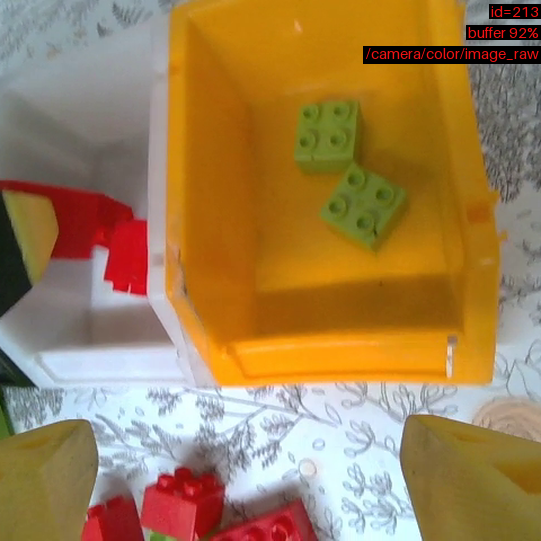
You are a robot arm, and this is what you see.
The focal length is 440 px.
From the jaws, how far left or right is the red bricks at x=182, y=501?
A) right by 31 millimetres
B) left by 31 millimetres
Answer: B
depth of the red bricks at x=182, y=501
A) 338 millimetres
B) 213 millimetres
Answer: B
